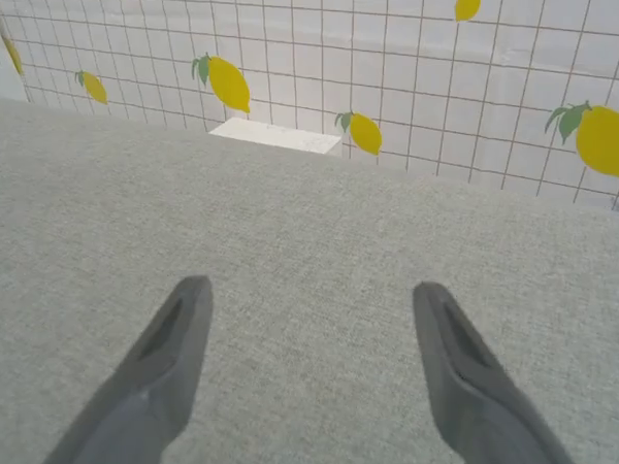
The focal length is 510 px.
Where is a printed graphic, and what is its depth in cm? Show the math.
Location: (609, 142)
Edge pixels: (583, 159), (610, 109)
Size in the image = sqrt((610 - 583)^2 + (159 - 109)^2) = 57 px
True size: about 6.5 cm
Distance from the camera = focal length * true size / size in the image = 510 * 6.5 / 57 = 58.2 cm
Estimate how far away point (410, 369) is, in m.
0.144
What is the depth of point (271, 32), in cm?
75.4
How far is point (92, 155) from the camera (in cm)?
28.0
